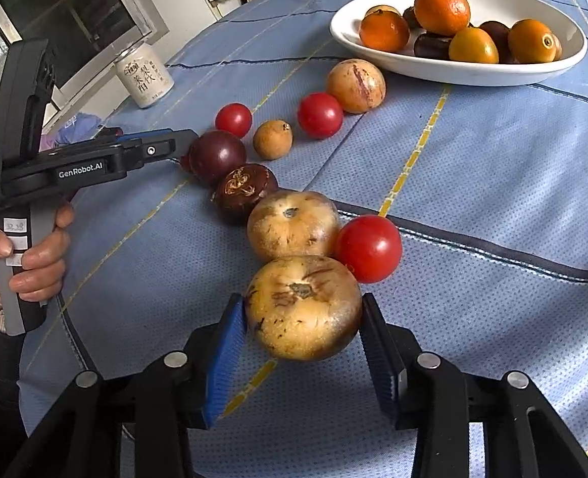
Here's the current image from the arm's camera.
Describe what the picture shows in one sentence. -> A dark two-fingered gripper is at a round yellow-brown item on a blue cloth, with more small round produce in a line behind it, a filled white dish at the top right, and a hand holding another gripper device on the left.
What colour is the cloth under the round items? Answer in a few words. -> Blue, with yellow and dark lines
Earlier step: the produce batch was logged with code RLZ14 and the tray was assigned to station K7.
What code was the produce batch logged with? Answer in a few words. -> RLZ14
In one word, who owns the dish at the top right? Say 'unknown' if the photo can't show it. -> Unknown
Please verify whether the lens is less than 20 cm from the worktop at pixel (504, 201). -> yes
